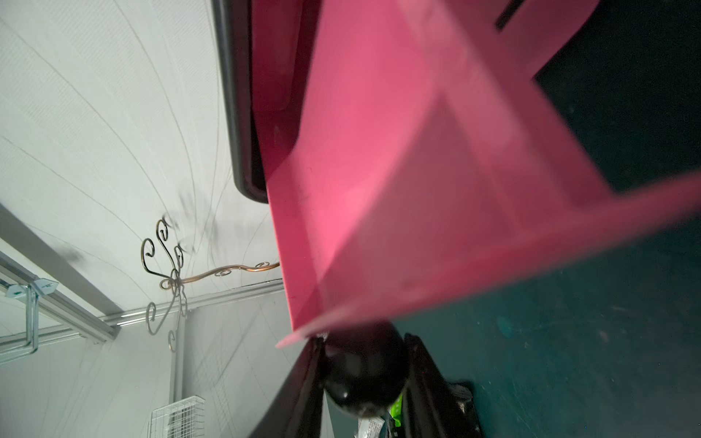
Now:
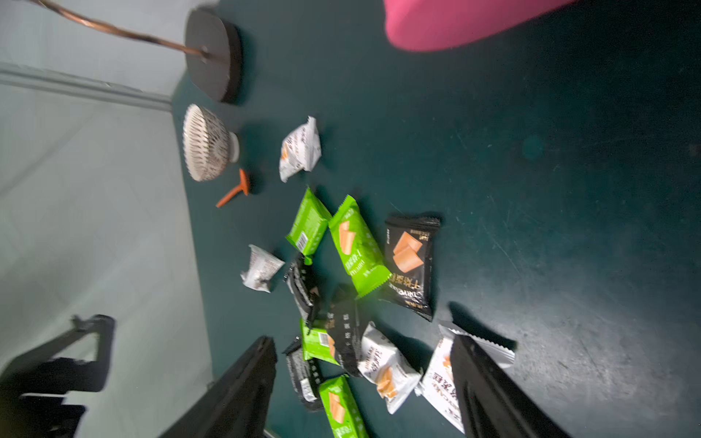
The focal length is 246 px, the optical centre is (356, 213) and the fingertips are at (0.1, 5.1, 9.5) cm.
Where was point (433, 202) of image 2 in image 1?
[463, 372]
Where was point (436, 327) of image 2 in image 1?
out of view
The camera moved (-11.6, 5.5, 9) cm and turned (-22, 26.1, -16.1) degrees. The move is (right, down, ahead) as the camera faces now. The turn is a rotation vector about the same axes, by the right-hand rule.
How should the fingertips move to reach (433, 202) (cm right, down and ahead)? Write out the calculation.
Same point in image 1: (463, 372)
Lens distortion: small
With the camera's turn undone = (463, 372) rotated by (22, -26.1, 16.1) degrees = (312, 260)
Disparity in x = 312 - 433 = -121 px
Pixels from centre = 312 - 356 = -44 px
Depth = (focal length × move right - pixels from centre × move ahead) / disparity = (246 × (-11.6) - (-44) × 9) / (-121) = (-2853.6 - (-396)) / (-121) = -2457.6 / (-121) = 20.3 cm
Right of the camera = (x - centre x) × depth / focal length = (433 - 356) × 20.3 / 246 = 6.4 cm
Down from the camera = (y - centre y) × depth / focal length = (202 - 213) × 20.3 / 246 = -0.9 cm
From the fingertips = (right, down, depth) - fingertips = (6.4, -0.9, 20.3) - (0.1, 5.1, 9.5) = (6.3, -6.0, 10.8) cm
If I closed now, would that point be between the fingertips? no
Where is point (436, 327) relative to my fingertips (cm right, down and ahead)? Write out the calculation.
Same point in image 1: out of view, so can't triangulate
Depth by eye ≈ 21.3 cm
Right of the camera ≈ 6.9 cm
Down from the camera ≈ 9.2 cm
From the fingertips = (right, down, depth) - fingertips = (6.9, 9.2, 21.3) - (0.1, 5.1, 9.5) = (6.8, 4.1, 11.8) cm
If I closed now, would that point be between the fingertips? no
